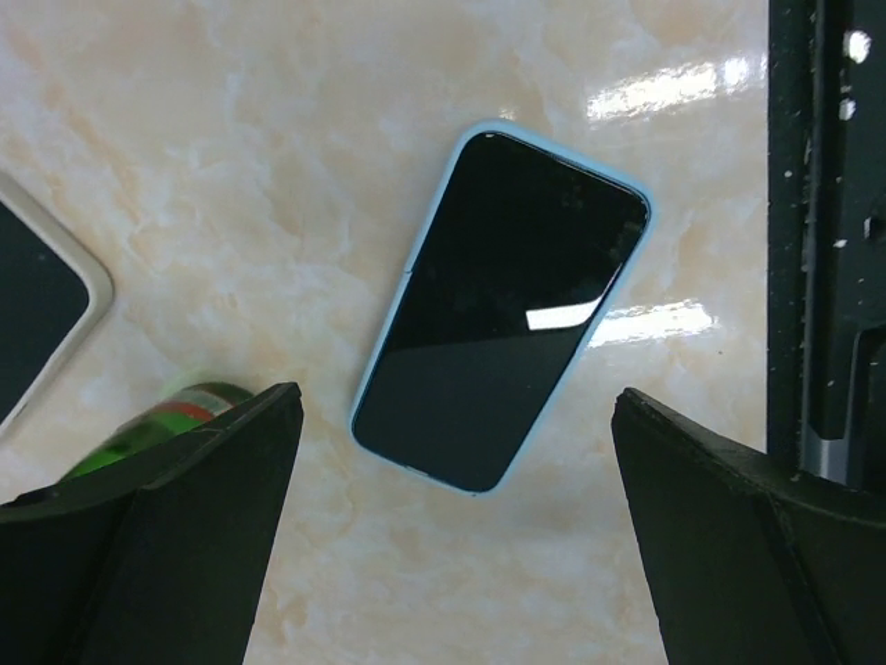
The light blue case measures three inches across.
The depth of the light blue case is eight inches.
